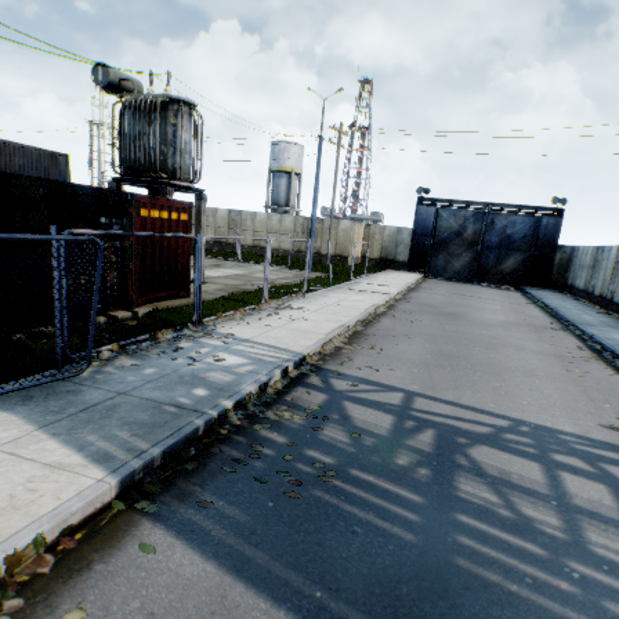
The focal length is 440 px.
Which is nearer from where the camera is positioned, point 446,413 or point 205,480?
point 205,480

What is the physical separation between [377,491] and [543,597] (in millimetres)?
1826

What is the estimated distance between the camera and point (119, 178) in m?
16.3

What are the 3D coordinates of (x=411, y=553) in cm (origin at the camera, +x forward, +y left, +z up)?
(382, -92, -221)

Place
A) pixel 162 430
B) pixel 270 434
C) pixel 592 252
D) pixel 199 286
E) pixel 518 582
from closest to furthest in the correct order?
pixel 518 582, pixel 162 430, pixel 270 434, pixel 199 286, pixel 592 252

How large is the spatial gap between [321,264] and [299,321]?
1955 cm

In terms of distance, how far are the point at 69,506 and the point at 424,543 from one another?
3207 mm

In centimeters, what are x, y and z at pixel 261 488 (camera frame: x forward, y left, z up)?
(465, 50, -193)

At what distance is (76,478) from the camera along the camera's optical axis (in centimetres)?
424

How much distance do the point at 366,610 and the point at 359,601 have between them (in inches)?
3.4

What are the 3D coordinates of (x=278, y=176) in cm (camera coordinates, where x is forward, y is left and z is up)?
(5574, 367, 1619)

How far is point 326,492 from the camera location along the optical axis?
184 inches

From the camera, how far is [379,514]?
4351mm

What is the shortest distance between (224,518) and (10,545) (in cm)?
167

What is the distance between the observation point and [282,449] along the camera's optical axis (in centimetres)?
554

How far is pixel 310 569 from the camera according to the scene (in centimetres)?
354

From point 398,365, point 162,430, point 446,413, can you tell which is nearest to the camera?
point 162,430

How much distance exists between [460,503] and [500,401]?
3920 mm

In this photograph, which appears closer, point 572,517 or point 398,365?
point 572,517

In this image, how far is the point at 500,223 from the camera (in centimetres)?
3489

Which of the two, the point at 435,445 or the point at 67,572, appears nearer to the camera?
the point at 67,572

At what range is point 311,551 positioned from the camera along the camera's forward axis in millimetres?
3753

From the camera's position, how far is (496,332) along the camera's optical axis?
14.9 metres
